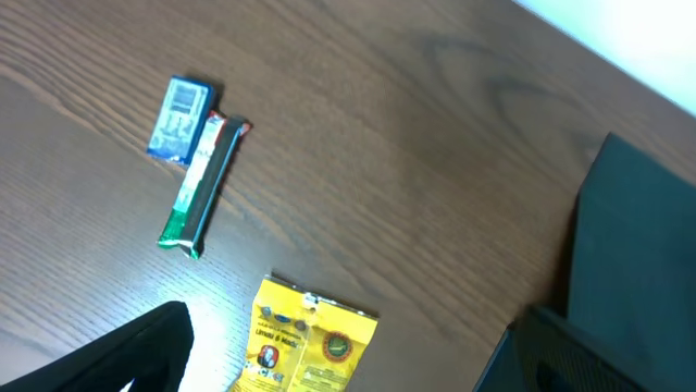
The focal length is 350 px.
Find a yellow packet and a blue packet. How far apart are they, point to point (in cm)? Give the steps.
Yellow packet: at (310, 335), depth ≈ 32.0 cm
Blue packet: at (187, 102), depth ≈ 32.3 cm
Offset across the image ≈ 24.1 cm
Depth offset = 32.3 − 32.0 = 0.3 cm
Total distance = √(offset across the image² + depth offset²) = √(24.1² + 0.3²) = 24.1 cm
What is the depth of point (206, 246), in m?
0.34
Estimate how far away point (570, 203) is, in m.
0.38
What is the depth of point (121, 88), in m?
0.34
